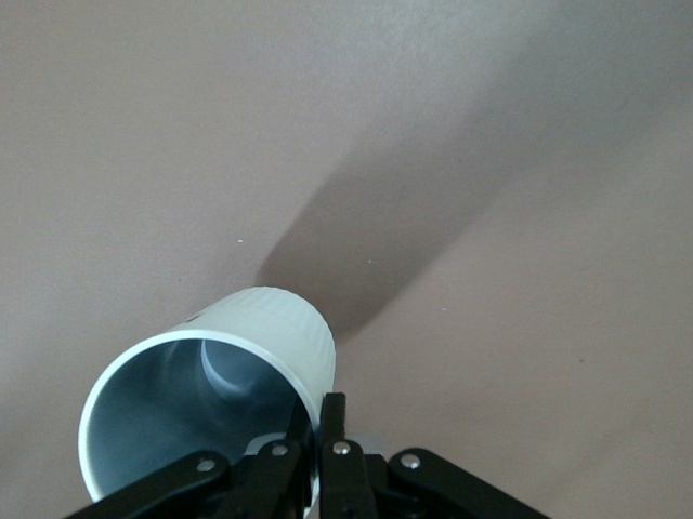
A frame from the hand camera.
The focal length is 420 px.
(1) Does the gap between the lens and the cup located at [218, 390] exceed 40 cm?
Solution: no
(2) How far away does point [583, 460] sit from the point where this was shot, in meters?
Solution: approximately 0.301 m
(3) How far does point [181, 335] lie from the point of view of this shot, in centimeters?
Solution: approximately 13.7 cm
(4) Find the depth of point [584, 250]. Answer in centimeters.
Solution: approximately 26.3 cm
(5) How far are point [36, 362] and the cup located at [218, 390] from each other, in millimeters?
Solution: approximately 162 mm
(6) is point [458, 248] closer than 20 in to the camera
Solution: yes
